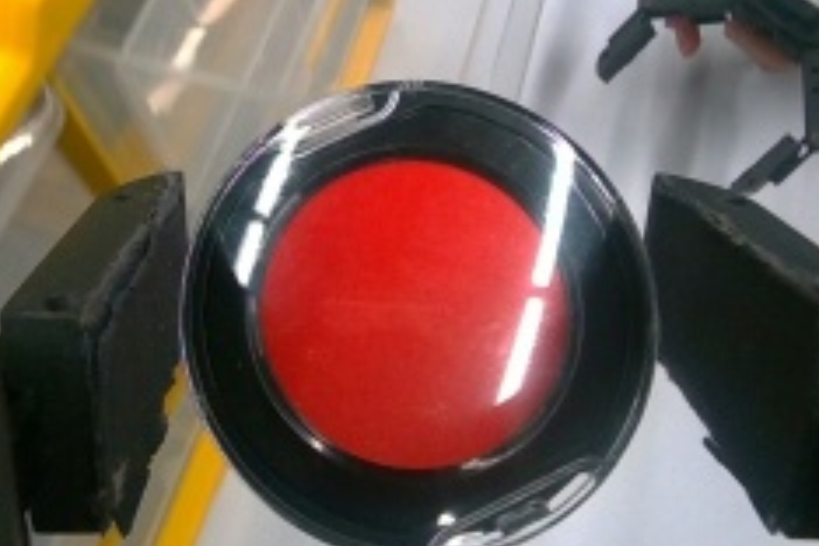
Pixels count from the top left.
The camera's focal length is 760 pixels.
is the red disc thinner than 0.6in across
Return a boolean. False
